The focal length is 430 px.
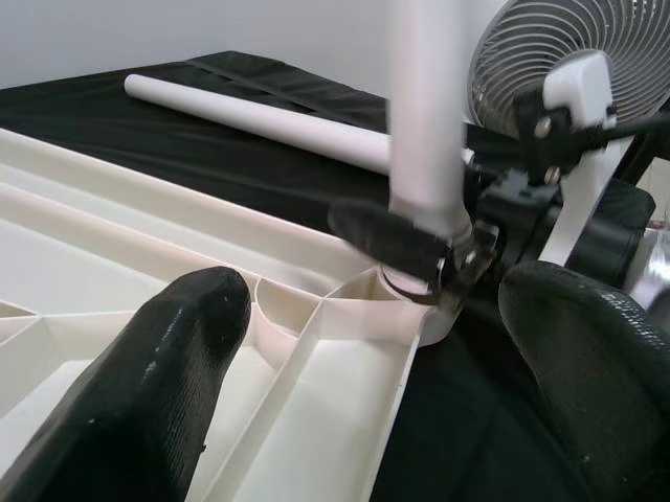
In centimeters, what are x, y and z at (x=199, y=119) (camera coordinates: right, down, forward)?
(-13.6, -12.7, 41.8)

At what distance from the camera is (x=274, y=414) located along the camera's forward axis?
0.17 m

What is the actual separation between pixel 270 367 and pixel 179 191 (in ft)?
0.43

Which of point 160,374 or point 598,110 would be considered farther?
point 598,110

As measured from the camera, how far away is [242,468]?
0.15 meters

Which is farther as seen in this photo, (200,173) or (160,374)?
(200,173)

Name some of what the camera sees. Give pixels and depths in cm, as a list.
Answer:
- corner socket [403, 303]: 20.9 cm

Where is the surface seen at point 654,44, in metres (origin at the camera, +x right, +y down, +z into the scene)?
(0.351, -0.226, 0.469)

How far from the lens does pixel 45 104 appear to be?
39.9 cm

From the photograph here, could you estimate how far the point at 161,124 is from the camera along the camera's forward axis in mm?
399

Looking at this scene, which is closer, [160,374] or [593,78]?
[160,374]

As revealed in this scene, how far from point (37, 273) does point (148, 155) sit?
150mm

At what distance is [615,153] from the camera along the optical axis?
16.5cm

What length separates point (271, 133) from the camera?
0.39 m

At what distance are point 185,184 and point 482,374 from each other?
24.0 cm

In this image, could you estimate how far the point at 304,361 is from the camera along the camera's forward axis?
0.655 feet

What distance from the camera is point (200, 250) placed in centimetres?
25.4

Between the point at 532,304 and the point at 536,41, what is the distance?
49.7cm
